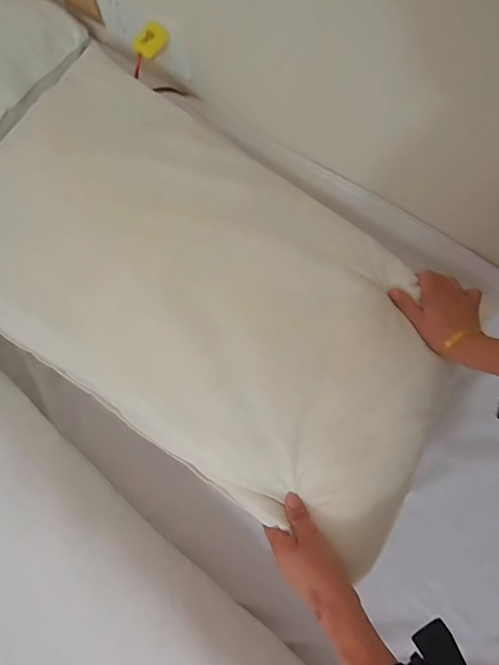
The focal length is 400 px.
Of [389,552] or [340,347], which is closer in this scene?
[340,347]

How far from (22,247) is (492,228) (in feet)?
2.01

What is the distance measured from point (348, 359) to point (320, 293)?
0.260ft

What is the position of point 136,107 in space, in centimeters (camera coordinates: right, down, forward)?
(-14.8, -29.7, 52.9)

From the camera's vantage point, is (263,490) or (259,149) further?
(259,149)

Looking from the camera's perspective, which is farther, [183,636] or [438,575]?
[438,575]

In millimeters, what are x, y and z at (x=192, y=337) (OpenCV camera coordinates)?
(-62, 5, 436)

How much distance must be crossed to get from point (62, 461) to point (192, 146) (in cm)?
41.4

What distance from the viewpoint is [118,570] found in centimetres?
42.3

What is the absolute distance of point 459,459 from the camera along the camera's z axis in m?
0.54

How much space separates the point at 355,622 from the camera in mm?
337

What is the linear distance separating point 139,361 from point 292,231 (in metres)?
0.23

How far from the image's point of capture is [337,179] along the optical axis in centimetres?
59.4

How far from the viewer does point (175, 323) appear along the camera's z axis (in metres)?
0.44

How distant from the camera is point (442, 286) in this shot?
19.47 inches

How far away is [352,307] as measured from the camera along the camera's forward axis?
46.2 centimetres

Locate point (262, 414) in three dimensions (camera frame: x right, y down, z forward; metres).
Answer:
(0.014, 0.085, 0.415)

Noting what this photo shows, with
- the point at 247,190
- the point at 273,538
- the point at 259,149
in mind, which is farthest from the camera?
the point at 259,149

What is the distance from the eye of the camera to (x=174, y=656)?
1.315 feet

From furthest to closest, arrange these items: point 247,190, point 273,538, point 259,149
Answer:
point 259,149, point 247,190, point 273,538

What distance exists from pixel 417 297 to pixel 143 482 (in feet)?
1.37

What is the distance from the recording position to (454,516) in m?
0.52

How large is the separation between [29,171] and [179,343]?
1.000 ft
